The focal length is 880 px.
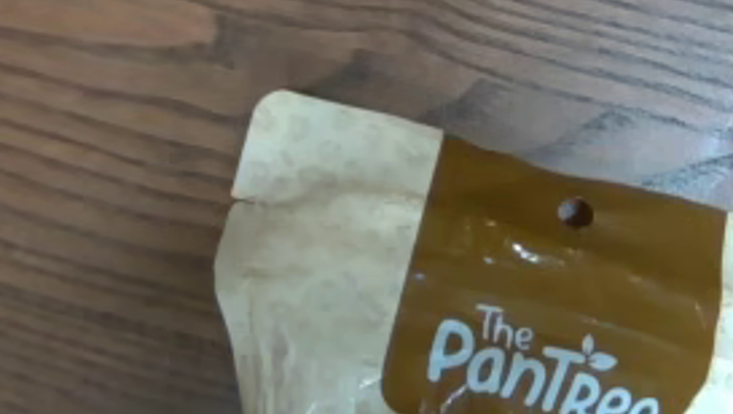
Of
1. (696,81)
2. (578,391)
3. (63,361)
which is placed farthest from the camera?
(63,361)

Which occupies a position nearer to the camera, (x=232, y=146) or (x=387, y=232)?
(x=387, y=232)

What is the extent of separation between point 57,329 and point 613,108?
0.501ft

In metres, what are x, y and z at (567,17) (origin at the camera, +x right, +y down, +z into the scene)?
(0.047, -0.044, 0.211)

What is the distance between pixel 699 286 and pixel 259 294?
9.7 centimetres

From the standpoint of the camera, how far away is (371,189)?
0.194 meters

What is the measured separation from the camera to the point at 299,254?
18.9 centimetres

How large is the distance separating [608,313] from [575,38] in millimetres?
67

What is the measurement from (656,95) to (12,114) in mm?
162

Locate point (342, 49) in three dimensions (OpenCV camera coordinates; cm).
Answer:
(-0.6, -3.8, 21.7)

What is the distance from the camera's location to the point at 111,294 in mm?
227

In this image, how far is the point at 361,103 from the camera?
8.52 inches

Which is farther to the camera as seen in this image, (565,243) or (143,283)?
(143,283)

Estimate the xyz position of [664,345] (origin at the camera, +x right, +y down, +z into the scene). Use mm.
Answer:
(64, 30, 186)

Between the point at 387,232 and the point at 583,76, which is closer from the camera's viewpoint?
the point at 387,232

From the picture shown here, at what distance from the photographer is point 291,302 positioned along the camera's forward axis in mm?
186

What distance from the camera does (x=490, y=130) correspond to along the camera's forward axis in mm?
213

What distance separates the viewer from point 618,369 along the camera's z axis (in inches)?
7.21

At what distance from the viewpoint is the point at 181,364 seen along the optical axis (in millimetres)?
226

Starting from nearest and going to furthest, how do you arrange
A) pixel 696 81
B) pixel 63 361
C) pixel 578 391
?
pixel 578 391, pixel 696 81, pixel 63 361

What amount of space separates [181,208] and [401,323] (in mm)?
73

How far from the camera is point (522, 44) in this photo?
21.2 centimetres
